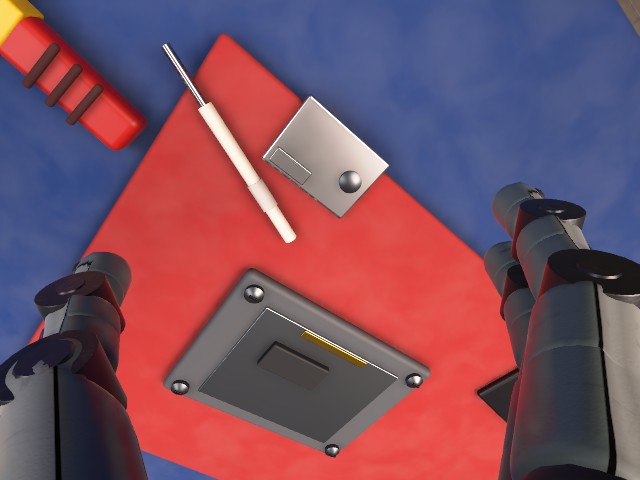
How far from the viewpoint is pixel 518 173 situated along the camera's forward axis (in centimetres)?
27.2

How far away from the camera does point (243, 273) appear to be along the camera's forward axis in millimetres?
287

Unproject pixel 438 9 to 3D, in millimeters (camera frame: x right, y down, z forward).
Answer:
(75, -146, 220)

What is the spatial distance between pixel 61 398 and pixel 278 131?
0.663 ft

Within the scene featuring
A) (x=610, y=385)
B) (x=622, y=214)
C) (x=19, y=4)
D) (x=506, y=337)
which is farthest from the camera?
(x=506, y=337)

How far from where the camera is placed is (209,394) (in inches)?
12.96

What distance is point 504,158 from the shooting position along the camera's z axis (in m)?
0.266

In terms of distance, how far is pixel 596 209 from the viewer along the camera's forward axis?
0.953 feet

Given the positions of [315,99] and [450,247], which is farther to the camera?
[450,247]

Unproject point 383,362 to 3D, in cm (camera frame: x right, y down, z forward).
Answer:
(6.0, 11.5, 32.5)

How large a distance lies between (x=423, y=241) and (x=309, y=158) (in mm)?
115

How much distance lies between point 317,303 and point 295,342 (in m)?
0.039

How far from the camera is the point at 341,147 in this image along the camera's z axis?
0.238 meters

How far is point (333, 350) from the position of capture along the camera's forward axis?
30.8 centimetres

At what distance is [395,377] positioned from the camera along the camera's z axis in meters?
0.331

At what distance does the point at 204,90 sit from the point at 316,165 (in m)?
0.086

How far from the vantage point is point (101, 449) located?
0.057 meters

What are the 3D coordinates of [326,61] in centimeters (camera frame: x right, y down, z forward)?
(0.4, -11.8, 23.0)

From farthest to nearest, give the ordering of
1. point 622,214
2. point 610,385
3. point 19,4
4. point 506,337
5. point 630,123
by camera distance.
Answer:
1. point 506,337
2. point 622,214
3. point 630,123
4. point 19,4
5. point 610,385

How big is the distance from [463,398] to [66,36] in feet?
1.505

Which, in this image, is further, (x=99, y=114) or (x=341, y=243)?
(x=341, y=243)

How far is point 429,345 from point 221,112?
0.274m

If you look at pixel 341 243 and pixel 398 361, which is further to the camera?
pixel 398 361
